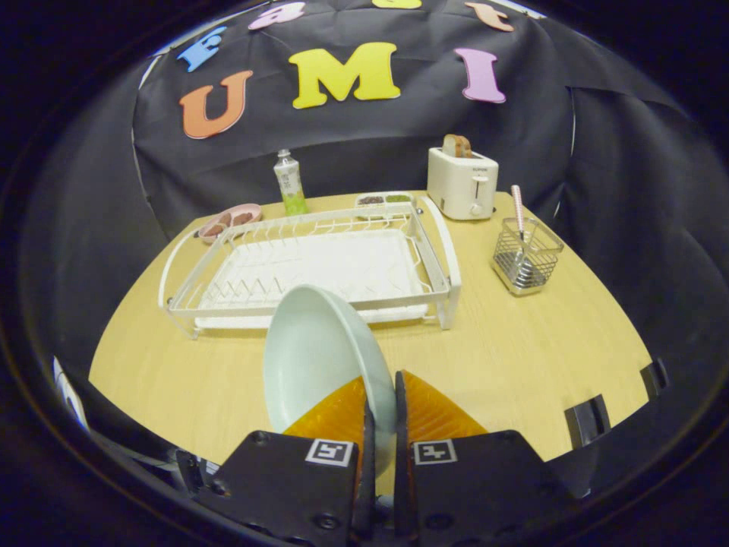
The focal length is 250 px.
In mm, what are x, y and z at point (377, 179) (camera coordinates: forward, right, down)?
(804, 38, -379)

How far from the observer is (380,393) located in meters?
0.106

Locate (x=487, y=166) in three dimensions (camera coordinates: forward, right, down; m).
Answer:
(0.466, 0.278, -0.290)

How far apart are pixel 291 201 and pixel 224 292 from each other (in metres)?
0.328

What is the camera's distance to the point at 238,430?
21.1 centimetres

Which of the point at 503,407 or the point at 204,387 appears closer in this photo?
the point at 503,407

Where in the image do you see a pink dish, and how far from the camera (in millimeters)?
(228, 222), 709 millimeters

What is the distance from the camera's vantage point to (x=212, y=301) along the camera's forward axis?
15.96 inches

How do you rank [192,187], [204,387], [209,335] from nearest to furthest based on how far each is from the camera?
[204,387], [209,335], [192,187]

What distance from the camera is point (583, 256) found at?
678 mm

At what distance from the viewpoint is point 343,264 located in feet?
1.522

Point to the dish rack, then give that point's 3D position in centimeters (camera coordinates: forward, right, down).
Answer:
(310, 262), at (47.2, -10.7, -2.5)

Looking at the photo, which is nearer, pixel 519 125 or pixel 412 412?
pixel 412 412

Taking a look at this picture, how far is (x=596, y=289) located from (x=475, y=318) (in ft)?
1.121

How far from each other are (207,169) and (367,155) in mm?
628

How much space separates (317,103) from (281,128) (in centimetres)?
15.4

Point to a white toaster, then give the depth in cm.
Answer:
(462, 182), 51.0 cm

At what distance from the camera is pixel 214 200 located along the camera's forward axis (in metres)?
0.816

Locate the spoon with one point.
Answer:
[519,216]

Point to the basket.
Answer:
[525, 257]

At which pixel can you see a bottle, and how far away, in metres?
(289, 182), 0.570 metres

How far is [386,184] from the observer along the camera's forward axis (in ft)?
2.688

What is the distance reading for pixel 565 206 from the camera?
764 mm
